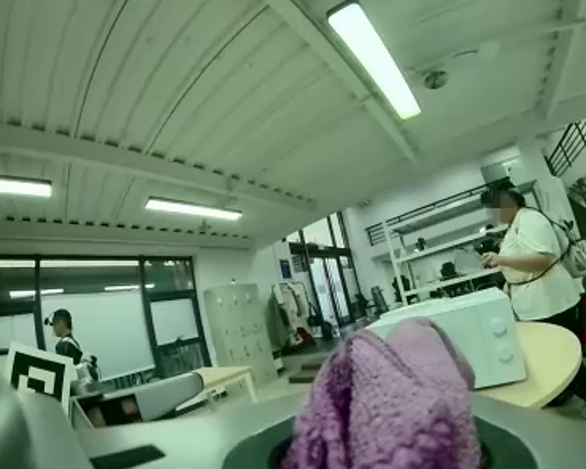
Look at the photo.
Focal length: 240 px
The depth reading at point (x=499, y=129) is 2.26 m.
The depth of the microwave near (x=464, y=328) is 0.48 m.
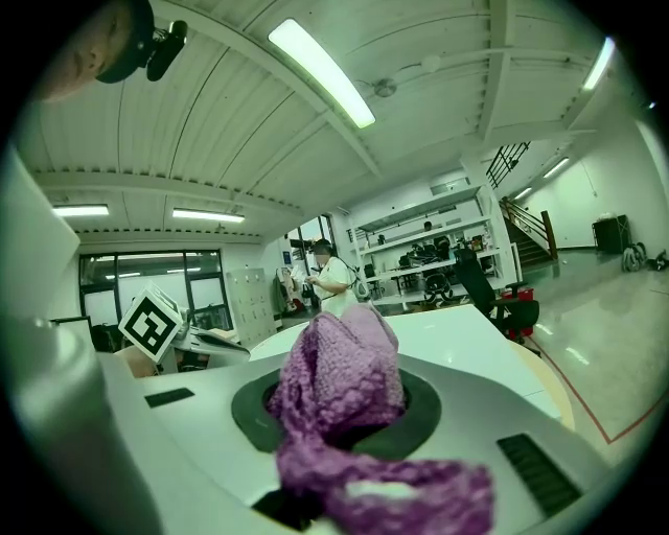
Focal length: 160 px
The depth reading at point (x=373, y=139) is 1.81 m.
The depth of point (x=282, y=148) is 1.65 m.
